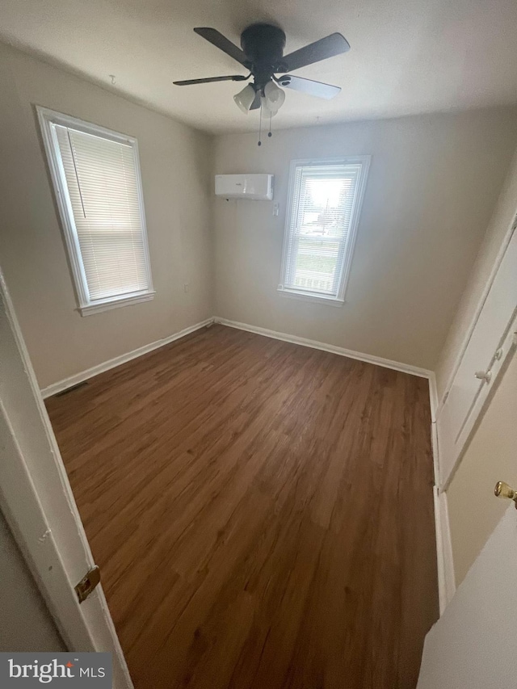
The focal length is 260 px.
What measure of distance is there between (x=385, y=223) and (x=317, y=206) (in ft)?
2.54

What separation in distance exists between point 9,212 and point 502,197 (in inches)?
149

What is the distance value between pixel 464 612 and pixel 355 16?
240 centimetres

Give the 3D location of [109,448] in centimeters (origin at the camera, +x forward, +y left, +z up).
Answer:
(186, 105, -74)

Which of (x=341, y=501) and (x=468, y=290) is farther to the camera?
(x=468, y=290)

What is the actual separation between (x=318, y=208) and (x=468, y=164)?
1342mm

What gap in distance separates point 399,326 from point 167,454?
2.66 m

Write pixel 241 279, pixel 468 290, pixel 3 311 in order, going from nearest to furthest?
pixel 3 311, pixel 468 290, pixel 241 279

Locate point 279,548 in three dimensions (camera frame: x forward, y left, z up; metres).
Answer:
(1.36, -0.11, -1.05)

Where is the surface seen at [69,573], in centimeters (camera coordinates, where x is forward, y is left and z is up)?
(51, 36, -44)

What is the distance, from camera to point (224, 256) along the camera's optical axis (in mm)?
3775

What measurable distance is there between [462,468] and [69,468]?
232 cm

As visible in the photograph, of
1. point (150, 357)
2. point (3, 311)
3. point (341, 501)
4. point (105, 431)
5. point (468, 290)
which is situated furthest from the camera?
point (150, 357)

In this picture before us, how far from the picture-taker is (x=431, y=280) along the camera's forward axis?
267 centimetres

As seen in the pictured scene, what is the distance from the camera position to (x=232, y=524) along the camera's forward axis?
145 cm

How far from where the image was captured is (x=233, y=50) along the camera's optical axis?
1.38 meters

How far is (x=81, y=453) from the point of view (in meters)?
1.81

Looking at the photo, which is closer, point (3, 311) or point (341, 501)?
point (3, 311)

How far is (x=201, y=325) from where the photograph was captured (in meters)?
3.99

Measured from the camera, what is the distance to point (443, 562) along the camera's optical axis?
1281mm

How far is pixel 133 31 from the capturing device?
1.46 m

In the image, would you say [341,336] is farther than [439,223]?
Yes

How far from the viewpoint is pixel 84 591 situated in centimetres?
53
